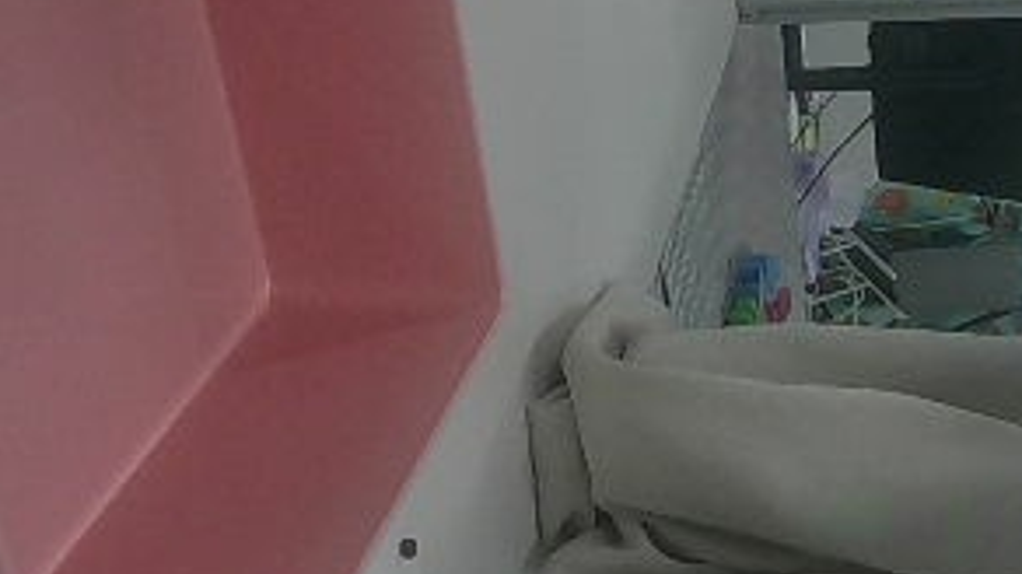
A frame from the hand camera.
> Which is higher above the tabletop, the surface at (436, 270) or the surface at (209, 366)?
surface at (436, 270)
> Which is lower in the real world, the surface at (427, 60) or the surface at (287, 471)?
surface at (287, 471)
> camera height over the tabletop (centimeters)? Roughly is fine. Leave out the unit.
31
